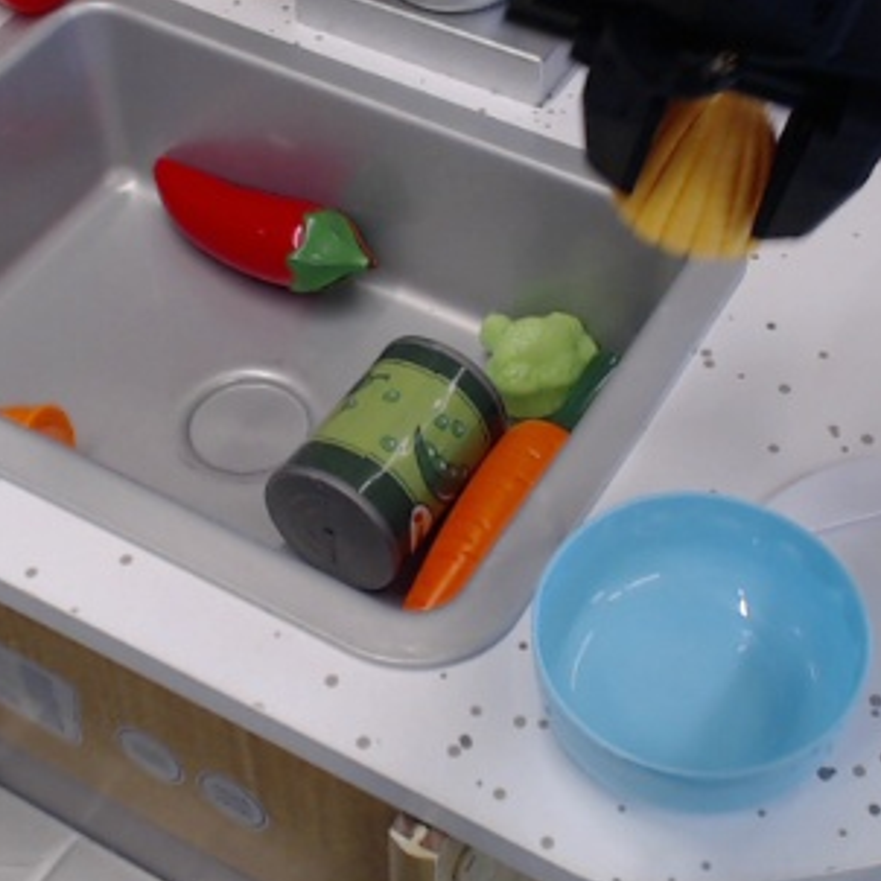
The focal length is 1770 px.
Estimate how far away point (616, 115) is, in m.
0.36
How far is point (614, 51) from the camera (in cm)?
34.9
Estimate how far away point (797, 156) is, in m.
0.37
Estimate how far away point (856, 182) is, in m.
0.36
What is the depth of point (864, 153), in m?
0.35
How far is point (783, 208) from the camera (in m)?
0.38
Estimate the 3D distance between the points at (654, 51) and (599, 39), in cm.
1.2
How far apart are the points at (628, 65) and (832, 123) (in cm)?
4.2
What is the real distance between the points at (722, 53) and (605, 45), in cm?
2.4
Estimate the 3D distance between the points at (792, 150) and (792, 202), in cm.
1.8
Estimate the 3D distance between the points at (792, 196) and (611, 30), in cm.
5.6
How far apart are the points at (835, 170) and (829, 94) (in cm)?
1.6
